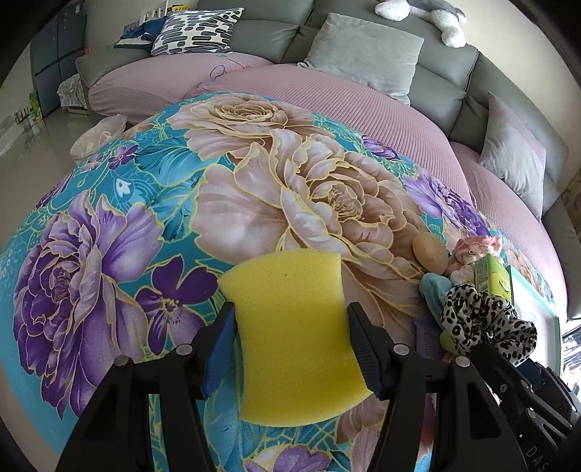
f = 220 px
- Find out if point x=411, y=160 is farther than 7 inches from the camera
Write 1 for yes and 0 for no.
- 1
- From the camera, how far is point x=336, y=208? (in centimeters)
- 21.9 centimeters
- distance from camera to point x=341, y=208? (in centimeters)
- 21.9 centimeters
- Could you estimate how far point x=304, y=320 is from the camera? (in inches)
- 4.5 inches
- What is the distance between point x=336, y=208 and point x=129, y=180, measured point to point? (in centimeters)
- 22.5 centimeters
